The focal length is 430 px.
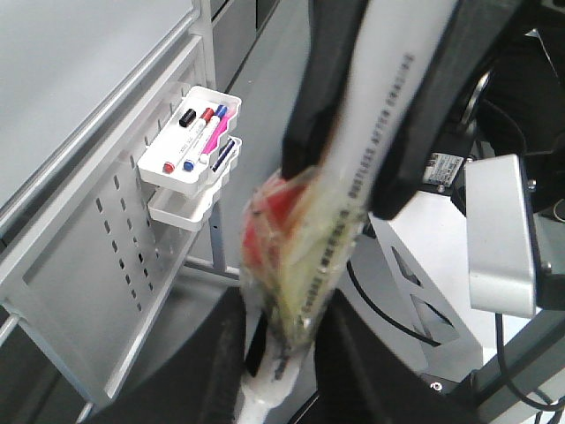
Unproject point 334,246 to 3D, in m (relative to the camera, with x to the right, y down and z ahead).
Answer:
(0.011, 0.012, 0.097)

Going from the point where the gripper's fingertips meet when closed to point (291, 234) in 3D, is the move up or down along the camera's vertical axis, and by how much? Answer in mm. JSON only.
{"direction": "up", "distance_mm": 24}

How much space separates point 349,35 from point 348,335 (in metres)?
0.062

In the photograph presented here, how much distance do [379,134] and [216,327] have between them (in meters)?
0.052

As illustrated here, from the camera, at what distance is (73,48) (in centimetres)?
40.3

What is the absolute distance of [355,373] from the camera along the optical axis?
0.086 meters

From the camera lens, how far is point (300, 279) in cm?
10.2

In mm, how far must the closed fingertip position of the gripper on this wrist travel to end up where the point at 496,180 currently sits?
118

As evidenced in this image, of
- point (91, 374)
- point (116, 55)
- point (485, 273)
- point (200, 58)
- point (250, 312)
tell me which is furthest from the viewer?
point (200, 58)

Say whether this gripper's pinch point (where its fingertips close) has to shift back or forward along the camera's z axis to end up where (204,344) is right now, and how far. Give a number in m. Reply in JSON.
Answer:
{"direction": "back", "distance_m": 0.032}

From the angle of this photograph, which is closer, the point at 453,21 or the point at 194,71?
the point at 453,21

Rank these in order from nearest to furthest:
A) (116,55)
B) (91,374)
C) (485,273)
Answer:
(485,273)
(116,55)
(91,374)

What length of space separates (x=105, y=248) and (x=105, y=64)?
0.235 metres

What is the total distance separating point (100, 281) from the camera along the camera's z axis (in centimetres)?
56.8

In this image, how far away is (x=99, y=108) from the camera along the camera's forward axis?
0.467 meters

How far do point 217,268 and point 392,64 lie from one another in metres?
1.171

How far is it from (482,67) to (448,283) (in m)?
0.462

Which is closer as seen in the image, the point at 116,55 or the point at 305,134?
the point at 305,134

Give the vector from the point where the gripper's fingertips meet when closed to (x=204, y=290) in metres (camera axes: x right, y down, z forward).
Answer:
(-0.221, 0.237, 1.110)

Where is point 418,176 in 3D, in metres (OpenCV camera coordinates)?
(0.027, -0.004, 0.086)

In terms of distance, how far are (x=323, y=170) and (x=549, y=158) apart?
0.512ft

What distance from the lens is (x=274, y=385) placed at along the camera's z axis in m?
0.114

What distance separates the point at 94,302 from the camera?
56.7 cm

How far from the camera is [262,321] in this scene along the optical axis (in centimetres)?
11.3

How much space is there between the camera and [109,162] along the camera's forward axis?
505 mm

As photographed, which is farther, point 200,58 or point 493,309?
point 200,58

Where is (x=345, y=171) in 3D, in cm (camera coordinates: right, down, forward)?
(1.3, -0.5, 9.1)
